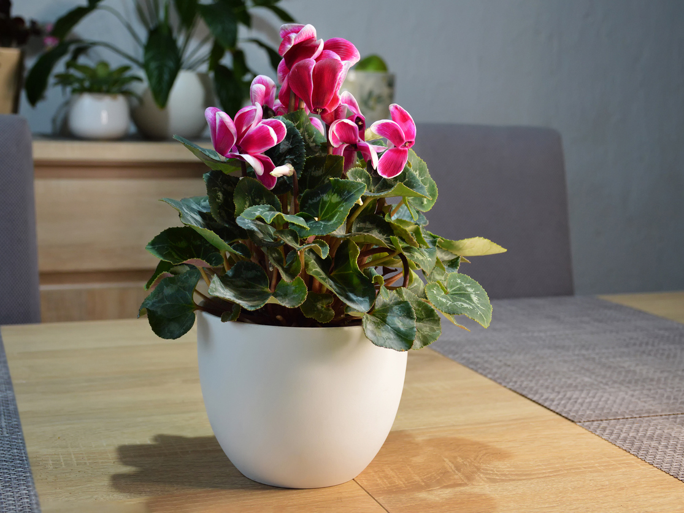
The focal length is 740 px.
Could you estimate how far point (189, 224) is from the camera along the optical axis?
457 millimetres

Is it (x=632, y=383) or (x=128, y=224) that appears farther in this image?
(x=128, y=224)

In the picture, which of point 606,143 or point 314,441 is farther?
point 606,143

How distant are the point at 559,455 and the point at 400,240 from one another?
0.75 ft

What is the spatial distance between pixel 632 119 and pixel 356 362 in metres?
2.86

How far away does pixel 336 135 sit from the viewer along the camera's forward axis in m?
0.48

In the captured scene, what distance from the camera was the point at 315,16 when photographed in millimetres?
2542

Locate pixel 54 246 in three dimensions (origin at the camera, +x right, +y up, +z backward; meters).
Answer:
(-0.78, 0.03, -1.99)

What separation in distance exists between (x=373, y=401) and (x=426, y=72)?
2.35 meters

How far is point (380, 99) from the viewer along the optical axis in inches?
88.0

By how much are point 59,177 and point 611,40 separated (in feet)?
7.07

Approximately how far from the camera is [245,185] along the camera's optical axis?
0.46 metres

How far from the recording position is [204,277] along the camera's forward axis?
500 millimetres

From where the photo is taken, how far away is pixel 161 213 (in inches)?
82.9

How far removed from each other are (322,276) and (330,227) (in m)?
0.03

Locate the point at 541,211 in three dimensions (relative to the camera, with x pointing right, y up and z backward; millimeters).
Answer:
(387, 87, -1436)

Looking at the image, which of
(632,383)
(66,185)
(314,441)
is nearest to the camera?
(314,441)

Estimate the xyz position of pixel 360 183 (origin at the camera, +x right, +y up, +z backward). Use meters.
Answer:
(0.01, 0.04, -0.45)

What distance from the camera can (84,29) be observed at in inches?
90.5

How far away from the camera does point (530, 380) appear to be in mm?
772

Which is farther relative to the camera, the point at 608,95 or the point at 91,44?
the point at 608,95

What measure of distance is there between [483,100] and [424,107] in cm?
25

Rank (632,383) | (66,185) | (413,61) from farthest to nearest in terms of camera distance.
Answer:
1. (413,61)
2. (66,185)
3. (632,383)
